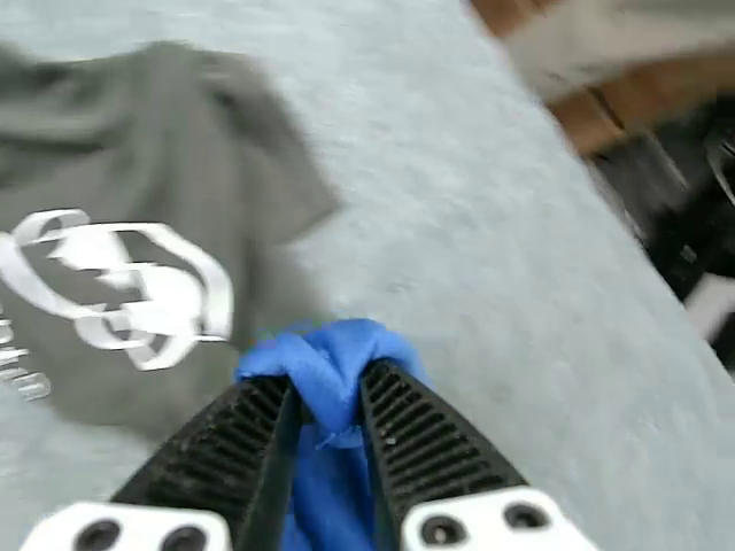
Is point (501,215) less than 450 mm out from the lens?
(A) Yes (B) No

(A)

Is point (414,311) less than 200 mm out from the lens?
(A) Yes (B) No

(B)

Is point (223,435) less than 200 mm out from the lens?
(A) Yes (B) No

(A)

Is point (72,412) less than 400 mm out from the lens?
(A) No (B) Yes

(B)

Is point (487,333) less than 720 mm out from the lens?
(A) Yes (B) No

(A)

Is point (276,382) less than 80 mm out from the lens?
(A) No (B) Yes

(A)

